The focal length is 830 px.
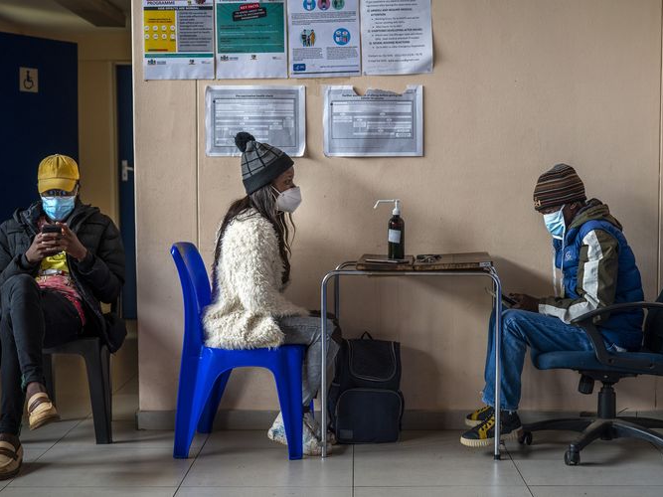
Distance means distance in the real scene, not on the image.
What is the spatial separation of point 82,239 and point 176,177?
0.45 metres

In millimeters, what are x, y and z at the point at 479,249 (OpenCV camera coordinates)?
(604, 6, 3364)

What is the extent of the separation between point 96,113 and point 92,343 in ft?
12.5

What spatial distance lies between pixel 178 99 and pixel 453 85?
1116 mm

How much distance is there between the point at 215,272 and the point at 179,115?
0.73 m

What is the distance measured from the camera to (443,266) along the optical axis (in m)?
2.86

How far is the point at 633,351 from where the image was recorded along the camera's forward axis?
117 inches

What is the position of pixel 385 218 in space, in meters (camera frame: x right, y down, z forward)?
(0.22, -0.12, 3.38)

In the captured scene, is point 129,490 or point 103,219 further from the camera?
point 103,219

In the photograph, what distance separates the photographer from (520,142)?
10.9 feet

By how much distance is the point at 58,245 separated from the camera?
308 cm

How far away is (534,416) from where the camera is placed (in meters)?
3.39

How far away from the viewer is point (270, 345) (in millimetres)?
2908

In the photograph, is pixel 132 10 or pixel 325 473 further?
pixel 132 10

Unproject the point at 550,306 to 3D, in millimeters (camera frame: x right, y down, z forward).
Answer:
(804, 214, 3030)

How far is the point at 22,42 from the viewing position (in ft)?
17.5

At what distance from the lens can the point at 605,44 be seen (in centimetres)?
327

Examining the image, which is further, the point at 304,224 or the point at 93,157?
the point at 93,157

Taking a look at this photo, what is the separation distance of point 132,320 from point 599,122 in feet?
14.3

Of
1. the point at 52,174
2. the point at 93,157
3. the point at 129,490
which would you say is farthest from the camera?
the point at 93,157

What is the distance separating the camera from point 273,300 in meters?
2.95

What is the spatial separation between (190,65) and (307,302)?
108cm

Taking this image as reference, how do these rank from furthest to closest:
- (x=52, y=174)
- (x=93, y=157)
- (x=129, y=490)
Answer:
(x=93, y=157) → (x=52, y=174) → (x=129, y=490)
